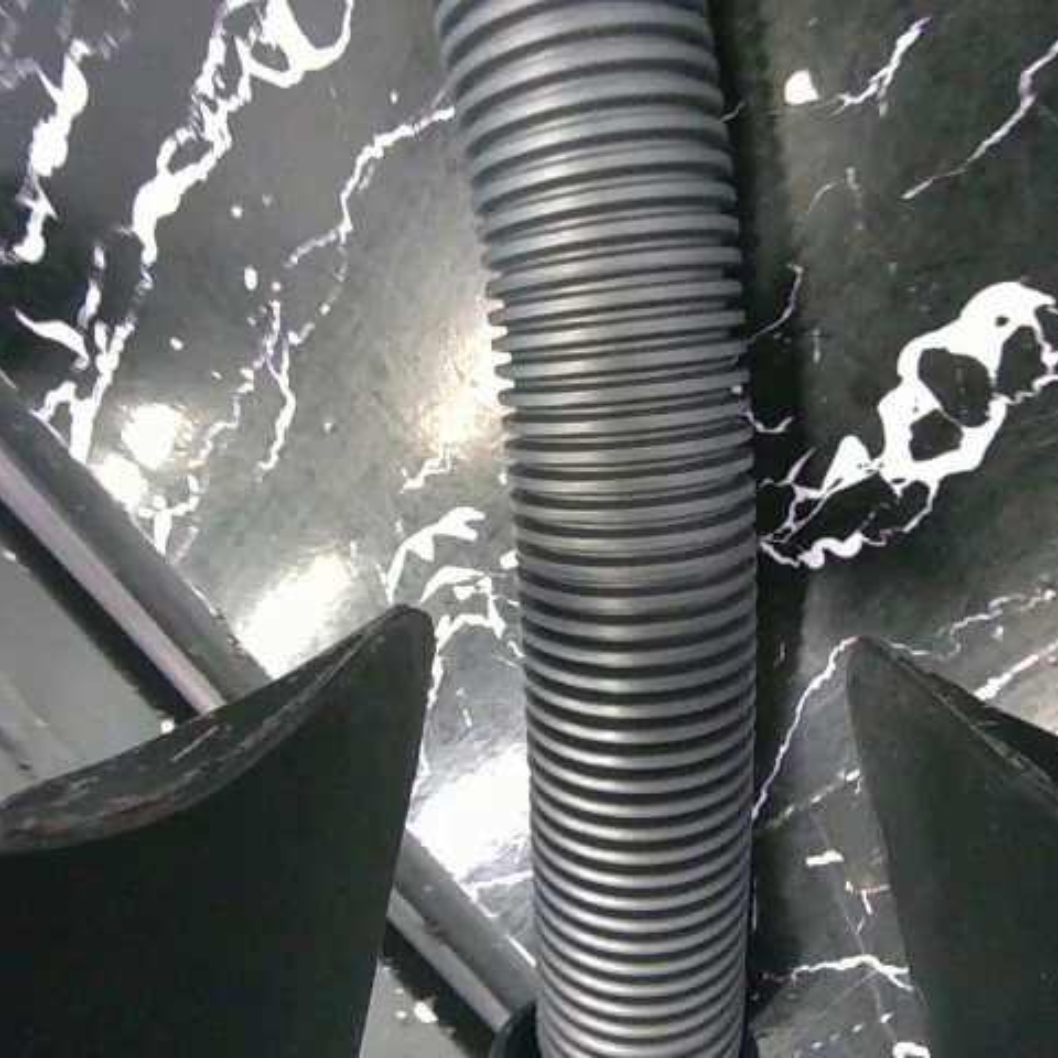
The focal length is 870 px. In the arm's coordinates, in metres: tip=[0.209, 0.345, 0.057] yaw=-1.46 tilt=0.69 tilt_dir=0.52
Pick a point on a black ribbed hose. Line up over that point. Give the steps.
Black ribbed hose: at (591, 109)
Going straight down, the gripper lands at: (641, 639)
Error right in the image ≈ -0.010 m
Error up in the image ≈ 0.090 m
Image right, in the arm's axes = (cos(yaw), sin(yaw)) = (cos(-1.46), sin(-1.46)) = (0.111, -0.994)
Image up, in the arm's axes = (-sin(yaw), cos(yaw)) = (0.994, 0.111)
Move = error right × image right + error up × image up = -0.010 × (0.111, -0.994) + 0.090 × (0.994, 0.111) = (0.088, 0.020) m
Goal = tip + move = (0.209, 0.345) + (0.088, 0.020) = (0.297, 0.365) m
Distance to move = √(0.088² + 0.020²) = 0.090 m
Lined up before the move (within 0.02 m)? 0.090 ≥ 0.02, so no
